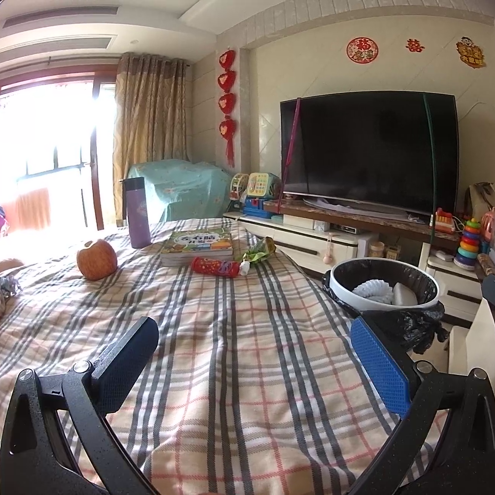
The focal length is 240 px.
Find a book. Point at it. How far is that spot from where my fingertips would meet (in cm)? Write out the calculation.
Where the fingertips would meet: pixel (251, 311), depth ≈ 13.1 cm
Book: pixel (207, 243), depth ≈ 55.0 cm
Forward = object depth - fingertip depth = 55.0 - 13.1 = 41.9 cm
Right of the fingertips ≈ -10.5 cm
Down from the fingertips ≈ -5.2 cm
Total distance = sqrt(forward^2 + right^2 + down^2) = sqrt(41.9^2 + (-10.5)^2 + (-5.2)^2) = 43.5 cm
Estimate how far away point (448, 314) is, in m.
0.851
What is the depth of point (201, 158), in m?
2.632
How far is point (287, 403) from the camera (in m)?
0.184
